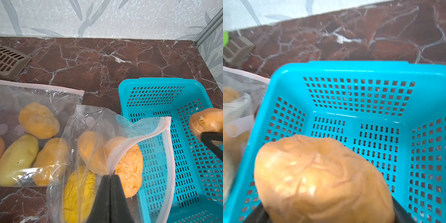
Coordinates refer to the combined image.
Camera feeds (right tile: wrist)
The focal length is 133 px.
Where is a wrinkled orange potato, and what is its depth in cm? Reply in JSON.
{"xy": [323, 184], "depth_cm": 6.1}
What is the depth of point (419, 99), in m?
0.185
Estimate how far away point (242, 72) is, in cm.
36.0
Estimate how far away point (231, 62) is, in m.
0.409
